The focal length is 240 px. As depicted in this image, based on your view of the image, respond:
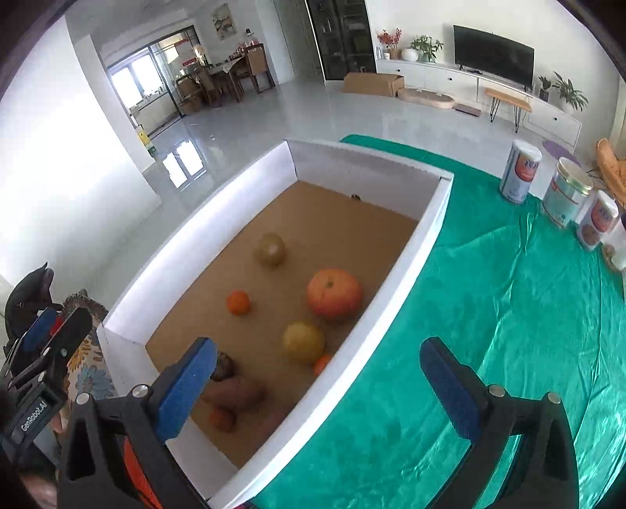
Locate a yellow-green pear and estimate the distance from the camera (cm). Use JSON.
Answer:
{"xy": [270, 249], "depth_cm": 35.7}

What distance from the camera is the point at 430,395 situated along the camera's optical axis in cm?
23.0

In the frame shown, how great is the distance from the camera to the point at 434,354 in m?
0.088

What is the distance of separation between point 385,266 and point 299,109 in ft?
8.482

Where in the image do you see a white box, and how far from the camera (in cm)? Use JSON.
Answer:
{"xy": [430, 231], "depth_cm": 24.8}

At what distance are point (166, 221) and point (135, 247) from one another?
0.327 m

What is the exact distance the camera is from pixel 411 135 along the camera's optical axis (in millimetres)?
1528

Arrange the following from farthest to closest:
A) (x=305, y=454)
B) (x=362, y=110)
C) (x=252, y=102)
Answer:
(x=252, y=102) → (x=362, y=110) → (x=305, y=454)

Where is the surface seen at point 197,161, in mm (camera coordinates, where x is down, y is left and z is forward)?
(-1066, 1176, 2012)

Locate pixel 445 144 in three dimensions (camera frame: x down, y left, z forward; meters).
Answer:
(-0.914, -0.941, 1.407)

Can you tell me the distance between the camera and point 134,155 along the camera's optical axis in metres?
2.087

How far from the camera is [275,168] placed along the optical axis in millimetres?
431

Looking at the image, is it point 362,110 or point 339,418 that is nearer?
point 339,418

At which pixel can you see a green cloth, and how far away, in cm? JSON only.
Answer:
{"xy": [509, 333], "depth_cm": 23.9}

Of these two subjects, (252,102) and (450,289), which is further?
(252,102)

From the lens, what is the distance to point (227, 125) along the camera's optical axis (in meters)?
2.433

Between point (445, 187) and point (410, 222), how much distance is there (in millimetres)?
108

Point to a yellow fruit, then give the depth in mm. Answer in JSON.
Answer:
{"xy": [303, 342], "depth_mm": 257}

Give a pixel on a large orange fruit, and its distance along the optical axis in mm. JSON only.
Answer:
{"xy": [333, 292], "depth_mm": 272}

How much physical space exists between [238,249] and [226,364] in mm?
210

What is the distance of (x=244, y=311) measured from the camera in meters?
0.331

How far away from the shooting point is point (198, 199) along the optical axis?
159.4 centimetres
